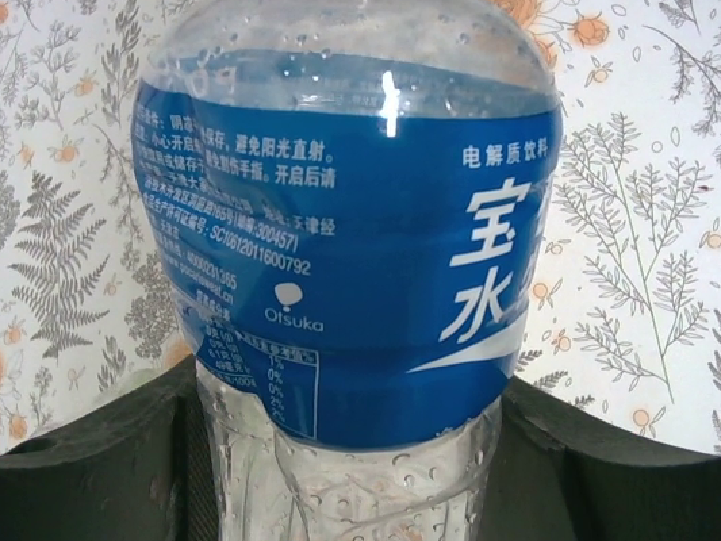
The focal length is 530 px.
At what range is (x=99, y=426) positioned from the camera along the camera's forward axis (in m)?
0.083

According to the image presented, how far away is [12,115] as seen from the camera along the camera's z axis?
0.451m

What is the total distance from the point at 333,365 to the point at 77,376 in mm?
401

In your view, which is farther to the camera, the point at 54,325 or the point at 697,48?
the point at 54,325

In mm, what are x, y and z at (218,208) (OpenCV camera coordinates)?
(-17, -7, 64)

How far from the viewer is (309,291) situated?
2.47 inches

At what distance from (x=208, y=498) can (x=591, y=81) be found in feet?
1.066

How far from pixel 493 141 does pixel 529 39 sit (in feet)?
1.073

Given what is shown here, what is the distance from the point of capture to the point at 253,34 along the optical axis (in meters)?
0.063

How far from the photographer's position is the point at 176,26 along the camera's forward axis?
16.41 inches

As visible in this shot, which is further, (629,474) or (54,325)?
(54,325)

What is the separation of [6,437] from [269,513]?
1.397 ft

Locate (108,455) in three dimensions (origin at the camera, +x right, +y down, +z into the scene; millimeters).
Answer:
(-34, 25, 69)

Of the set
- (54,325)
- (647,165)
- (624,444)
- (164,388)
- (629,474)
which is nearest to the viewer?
(629,474)

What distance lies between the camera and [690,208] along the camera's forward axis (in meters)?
0.308

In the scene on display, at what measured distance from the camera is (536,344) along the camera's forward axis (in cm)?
31.9

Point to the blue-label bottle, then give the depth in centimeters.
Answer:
[345, 253], 6.0 centimeters

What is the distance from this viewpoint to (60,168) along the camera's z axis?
1.409 feet
